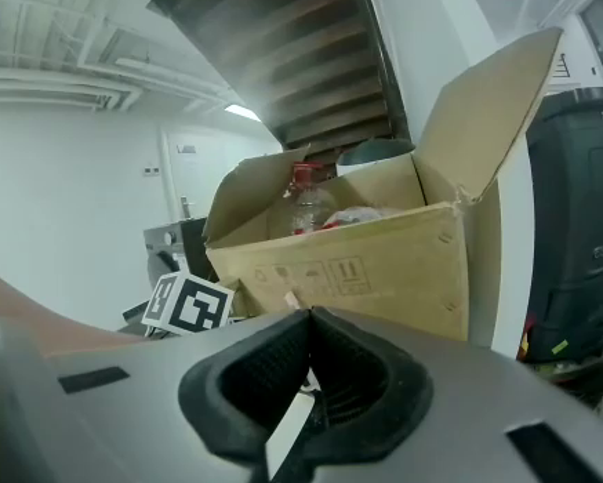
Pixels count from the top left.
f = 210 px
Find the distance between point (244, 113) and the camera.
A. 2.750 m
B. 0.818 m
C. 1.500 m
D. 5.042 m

A.

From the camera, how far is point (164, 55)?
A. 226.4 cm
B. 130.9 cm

B.

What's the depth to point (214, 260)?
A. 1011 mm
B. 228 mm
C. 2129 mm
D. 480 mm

D.

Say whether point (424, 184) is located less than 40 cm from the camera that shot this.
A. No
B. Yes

A.

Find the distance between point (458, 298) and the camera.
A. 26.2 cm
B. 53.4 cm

A.

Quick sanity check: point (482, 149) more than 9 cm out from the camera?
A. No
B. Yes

B.

